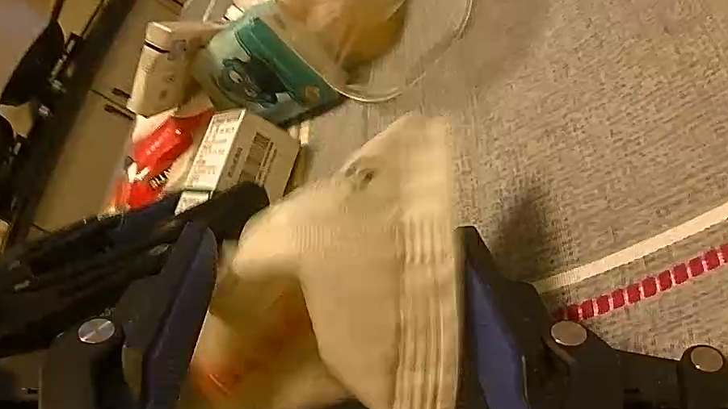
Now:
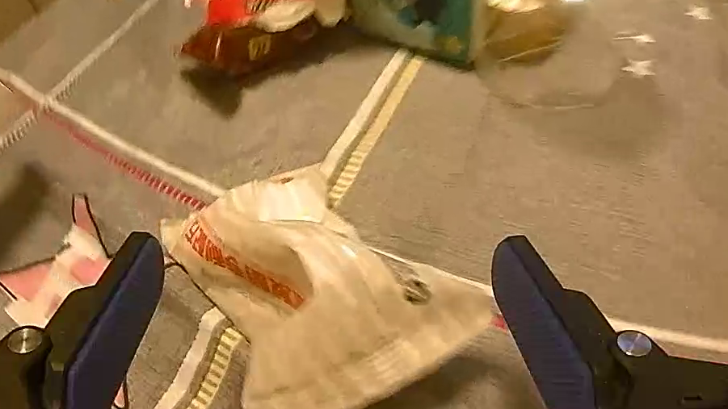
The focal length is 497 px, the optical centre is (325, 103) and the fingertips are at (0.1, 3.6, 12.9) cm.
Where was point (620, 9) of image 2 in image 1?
out of view
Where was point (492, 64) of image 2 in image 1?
[359, 76]
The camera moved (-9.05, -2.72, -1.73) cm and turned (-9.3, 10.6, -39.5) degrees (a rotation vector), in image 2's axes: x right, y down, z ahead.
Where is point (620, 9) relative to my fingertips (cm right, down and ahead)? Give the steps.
In image 1: out of view, so can't triangulate
Estimated depth ≈ 25.7 cm
Right of the camera ≈ 17.7 cm
Down from the camera ≈ -5.7 cm
Offset = (right, down, depth) - fingertips = (17.7, -5.7, 25.7) - (0.1, 3.6, 12.9) = (17.6, -9.3, 12.8) cm
Would closing now pinch that exact spot? no
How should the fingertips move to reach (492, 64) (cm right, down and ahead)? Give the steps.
In image 1: (359, 76)
Lens distortion: small
With the camera's turn undone = (359, 76) rotated by (9.3, -10.6, 39.5) degrees = (310, -3)
Parallax in x = 310 - 492 = -182 px
Pixels from centre = 310 - 325 = -15 px
Depth = (focal length * move right - pixels from centre * move ahead) / parallax = (497 * (-9.05) - (-15) * (-1.73)) / (-182) = (-4497.85 - 25.95) / (-182) = -4523.8 / (-182) = 24.9 cm
Right of the camera ≈ 8.7 cm
Down from the camera ≈ -2.1 cm
Offset = (right, down, depth) - fingertips = (8.7, -2.1, 24.9) - (0.1, 3.6, 12.9) = (8.6, -5.7, 12.0) cm
Would closing now pinch that exact spot? no
